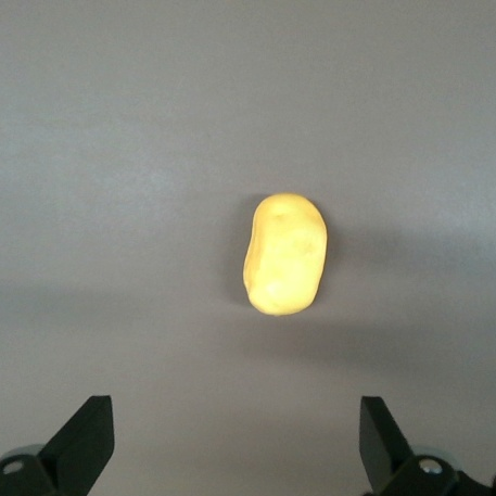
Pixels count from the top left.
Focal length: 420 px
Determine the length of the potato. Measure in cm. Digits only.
8.7
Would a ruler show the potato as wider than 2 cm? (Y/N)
Y.
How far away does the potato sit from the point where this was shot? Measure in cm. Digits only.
28.7
